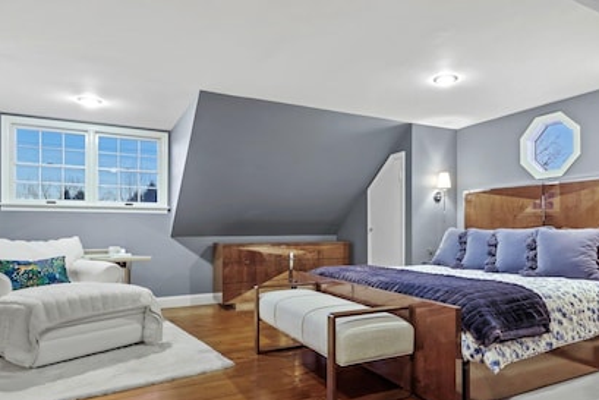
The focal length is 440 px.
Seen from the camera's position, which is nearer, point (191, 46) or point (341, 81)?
point (191, 46)

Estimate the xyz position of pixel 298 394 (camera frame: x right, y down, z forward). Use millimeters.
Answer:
(-1, 1138, 2478)

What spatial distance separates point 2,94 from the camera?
4.30 m

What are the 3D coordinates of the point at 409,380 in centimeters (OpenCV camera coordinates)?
(65, 105, 243)

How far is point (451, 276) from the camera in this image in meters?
3.03

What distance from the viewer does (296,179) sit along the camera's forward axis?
5.43m

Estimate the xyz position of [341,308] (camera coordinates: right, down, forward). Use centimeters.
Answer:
(27, 67, 261)

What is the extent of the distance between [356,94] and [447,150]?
69.0 inches

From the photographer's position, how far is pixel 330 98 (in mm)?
4273

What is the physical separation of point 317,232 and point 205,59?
11.3 ft

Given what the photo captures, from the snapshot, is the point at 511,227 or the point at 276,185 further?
the point at 276,185

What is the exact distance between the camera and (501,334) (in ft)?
6.75

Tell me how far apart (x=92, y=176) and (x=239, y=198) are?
5.48ft

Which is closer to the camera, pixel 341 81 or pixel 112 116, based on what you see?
pixel 341 81

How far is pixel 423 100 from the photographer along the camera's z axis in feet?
13.8

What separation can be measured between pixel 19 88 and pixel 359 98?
300 cm

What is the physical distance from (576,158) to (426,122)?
65.6 inches

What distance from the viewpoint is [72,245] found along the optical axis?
14.1 ft

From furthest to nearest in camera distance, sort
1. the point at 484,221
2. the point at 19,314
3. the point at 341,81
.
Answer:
the point at 484,221, the point at 341,81, the point at 19,314

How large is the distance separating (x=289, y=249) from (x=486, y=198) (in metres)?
2.48

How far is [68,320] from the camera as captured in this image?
10.3 feet

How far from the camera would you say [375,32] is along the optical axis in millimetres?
2845

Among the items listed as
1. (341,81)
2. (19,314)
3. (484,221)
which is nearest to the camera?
(19,314)
